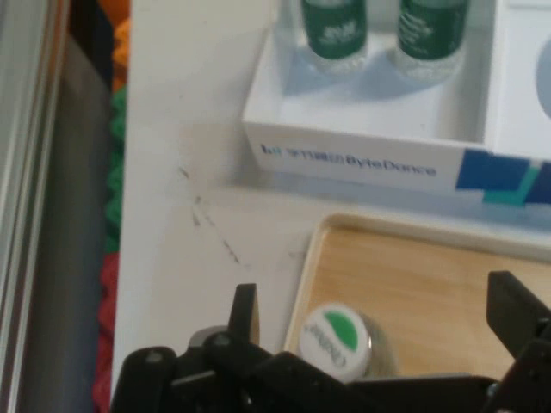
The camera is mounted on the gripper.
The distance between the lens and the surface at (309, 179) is 49.4 cm.
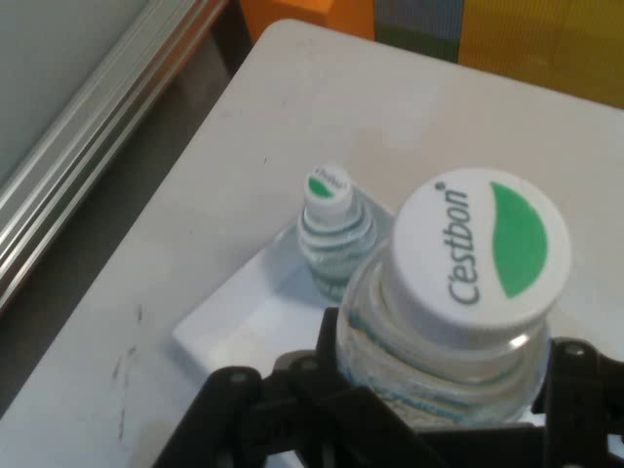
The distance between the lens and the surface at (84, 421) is 52.6 cm.
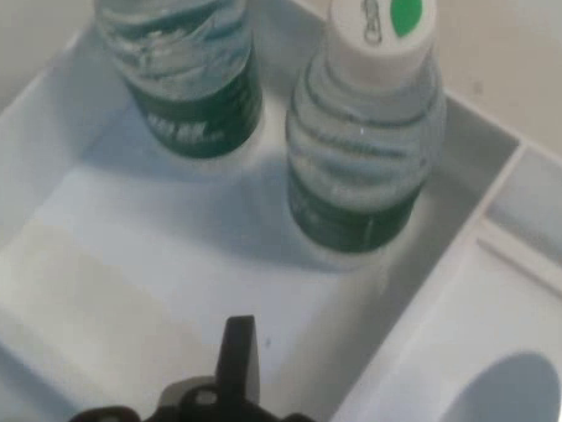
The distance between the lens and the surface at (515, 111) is 41.2 cm.
